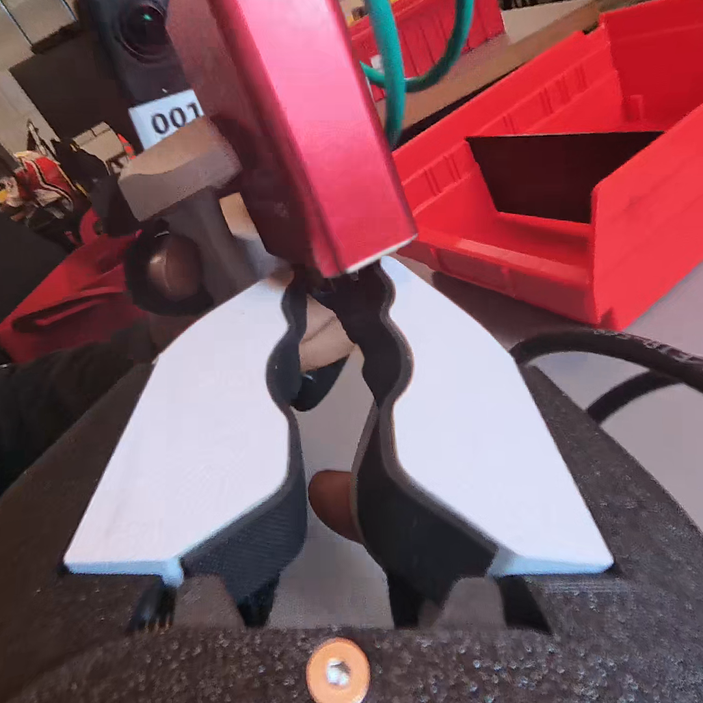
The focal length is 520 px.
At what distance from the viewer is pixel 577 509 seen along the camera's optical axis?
0.236 feet

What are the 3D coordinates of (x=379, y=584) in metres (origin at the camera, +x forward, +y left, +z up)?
(0.260, -0.012, -0.109)

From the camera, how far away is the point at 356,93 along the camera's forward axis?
3.70 inches

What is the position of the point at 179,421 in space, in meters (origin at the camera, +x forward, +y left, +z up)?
(0.083, 0.027, -0.011)

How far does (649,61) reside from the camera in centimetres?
45.3

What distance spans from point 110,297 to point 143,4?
1.986 feet

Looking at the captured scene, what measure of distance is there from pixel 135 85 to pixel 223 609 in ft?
0.734

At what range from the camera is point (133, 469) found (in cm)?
7.6

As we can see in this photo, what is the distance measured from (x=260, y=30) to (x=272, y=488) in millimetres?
76

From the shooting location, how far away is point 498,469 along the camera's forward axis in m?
0.077

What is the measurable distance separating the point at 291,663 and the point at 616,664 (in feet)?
0.108

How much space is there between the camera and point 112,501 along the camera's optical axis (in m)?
0.071

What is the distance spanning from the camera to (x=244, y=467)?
76 mm

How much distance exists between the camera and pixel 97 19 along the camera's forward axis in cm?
19.6

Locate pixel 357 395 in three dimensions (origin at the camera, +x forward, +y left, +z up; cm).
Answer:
(37.1, -0.3, -2.9)

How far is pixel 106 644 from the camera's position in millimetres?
58
